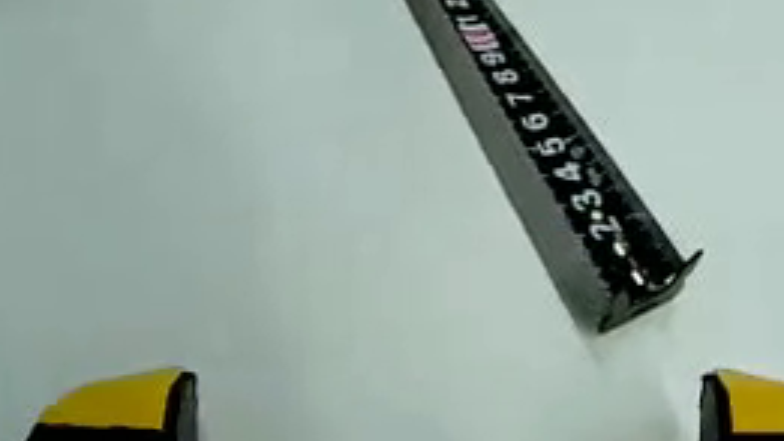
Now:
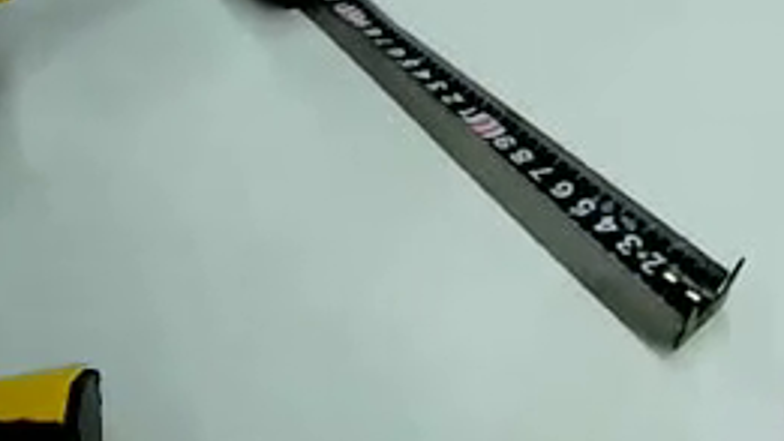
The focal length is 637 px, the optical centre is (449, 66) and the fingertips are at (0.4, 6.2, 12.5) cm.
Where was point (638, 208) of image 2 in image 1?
[609, 163]
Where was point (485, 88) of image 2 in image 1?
out of view
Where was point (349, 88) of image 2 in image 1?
out of view
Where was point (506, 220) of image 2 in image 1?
[472, 142]
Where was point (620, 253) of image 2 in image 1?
[572, 207]
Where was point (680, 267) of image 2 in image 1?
[631, 241]
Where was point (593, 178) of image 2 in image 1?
[571, 117]
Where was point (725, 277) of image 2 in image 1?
[678, 267]
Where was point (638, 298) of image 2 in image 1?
[576, 264]
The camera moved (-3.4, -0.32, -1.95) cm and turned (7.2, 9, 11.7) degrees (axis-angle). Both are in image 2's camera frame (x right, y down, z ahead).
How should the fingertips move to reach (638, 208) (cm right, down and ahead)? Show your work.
Same point in image 1: (609, 163)
Lens distortion: small
Corrected for the turn = (609, 163) rotated by (-7.2, -9, -11.7) degrees = (533, 218)
Shift in x = 533 - 638 = -105 px
Pixels from centre = 533 - 449 = 84 px
Depth = (focal length · move right - pixels from centre · move ahead) / shift = (637 · (-3.4) - 84 · (-1.95)) / (-105) = (-2165.8 - (-163.8)) / (-105) = -2002 / (-105) = 19.1 cm
Right of the camera ≈ 5.9 cm
Down from the camera ≈ 4.5 cm
Offset = (right, down, depth) - fingertips = (5.9, 4.5, 19.1) - (0.4, 6.2, 12.5) = (5.5, -1.7, 6.6) cm
Between the fingers? no
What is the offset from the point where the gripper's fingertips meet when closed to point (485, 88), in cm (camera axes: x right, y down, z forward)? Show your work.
Same point in image 1: out of view, so can't triangulate
Depth ≈ 24.1 cm
Right of the camera = (x - centre x) · depth / focal length = (485 - 449) · 24.1 / 637 = 1.4 cm
Down from the camera = (y - centre y) · depth / focal length = (88 - 66) · 24.1 / 637 = 0.8 cm
Offset = (right, down, depth) - fingertips = (1.4, 0.8, 24.1) - (0.4, 6.2, 12.5) = (1.0, -5.4, 11.6) cm
Between the fingers? no
